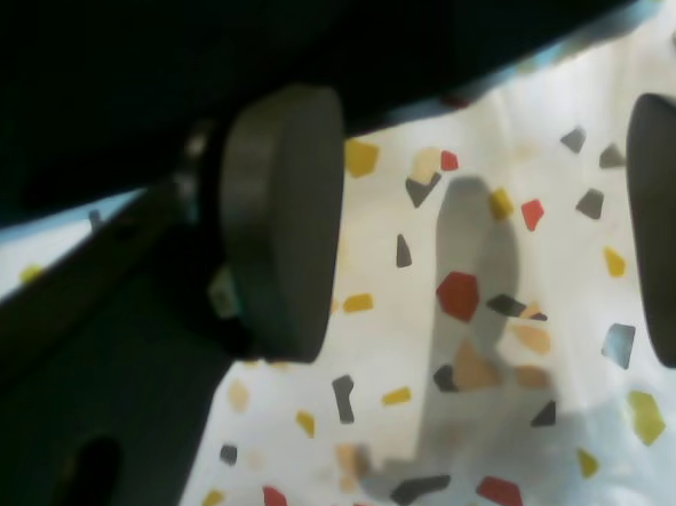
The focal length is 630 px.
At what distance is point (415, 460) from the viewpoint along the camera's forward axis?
0.192 metres

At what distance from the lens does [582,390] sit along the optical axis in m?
0.167

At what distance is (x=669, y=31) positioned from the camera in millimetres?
145

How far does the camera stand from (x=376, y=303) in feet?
0.624

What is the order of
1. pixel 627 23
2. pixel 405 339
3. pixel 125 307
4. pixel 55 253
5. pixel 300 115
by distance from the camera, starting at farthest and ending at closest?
pixel 55 253 > pixel 405 339 > pixel 627 23 > pixel 300 115 > pixel 125 307

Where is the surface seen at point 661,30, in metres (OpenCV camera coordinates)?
(0.083, -0.058, 0.145)

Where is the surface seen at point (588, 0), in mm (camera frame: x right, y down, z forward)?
(65, -67, 151)

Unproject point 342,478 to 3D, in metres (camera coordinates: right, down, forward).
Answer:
(0.003, 0.068, 0.203)

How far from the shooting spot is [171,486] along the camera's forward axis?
0.301 ft

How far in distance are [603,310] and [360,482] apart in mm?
91

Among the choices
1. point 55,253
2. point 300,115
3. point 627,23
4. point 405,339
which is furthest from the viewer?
point 55,253

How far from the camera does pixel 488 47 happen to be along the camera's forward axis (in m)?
0.165

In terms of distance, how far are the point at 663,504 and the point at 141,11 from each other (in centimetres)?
21.5

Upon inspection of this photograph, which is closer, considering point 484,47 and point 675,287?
point 675,287

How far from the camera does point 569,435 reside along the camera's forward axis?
17.1 cm

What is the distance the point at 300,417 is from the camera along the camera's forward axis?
20.6 centimetres

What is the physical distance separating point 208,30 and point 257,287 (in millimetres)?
136

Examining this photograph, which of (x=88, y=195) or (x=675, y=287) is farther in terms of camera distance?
(x=88, y=195)

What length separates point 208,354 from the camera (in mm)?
97

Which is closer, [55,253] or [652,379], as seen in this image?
[652,379]

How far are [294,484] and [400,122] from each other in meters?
0.118

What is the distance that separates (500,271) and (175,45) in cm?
12.5
